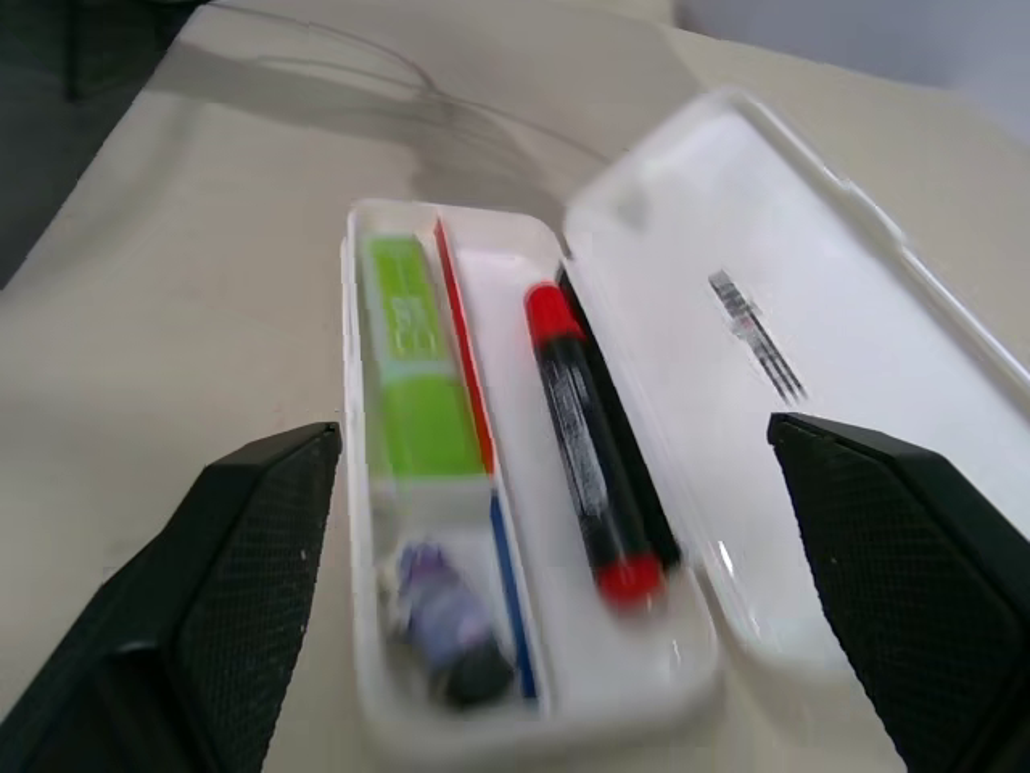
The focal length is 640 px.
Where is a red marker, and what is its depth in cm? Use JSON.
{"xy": [628, 570], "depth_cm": 17.2}
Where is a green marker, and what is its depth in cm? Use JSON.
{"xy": [424, 401], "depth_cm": 19.9}
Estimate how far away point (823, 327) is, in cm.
19.3
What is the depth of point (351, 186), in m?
0.30
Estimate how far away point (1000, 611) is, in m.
0.06
